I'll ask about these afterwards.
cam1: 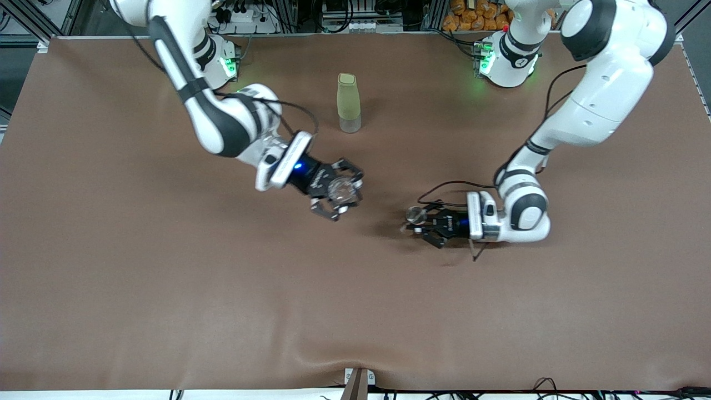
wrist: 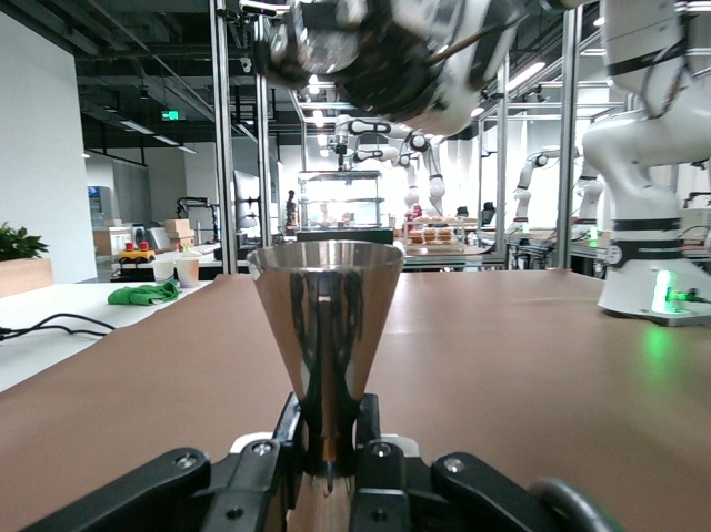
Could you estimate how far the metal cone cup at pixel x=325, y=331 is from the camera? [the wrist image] 4.7 inches
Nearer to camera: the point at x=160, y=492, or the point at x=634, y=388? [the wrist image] the point at x=160, y=492
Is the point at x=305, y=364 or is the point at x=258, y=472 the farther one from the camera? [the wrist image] the point at x=305, y=364
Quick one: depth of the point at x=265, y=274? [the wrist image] 4.8 inches
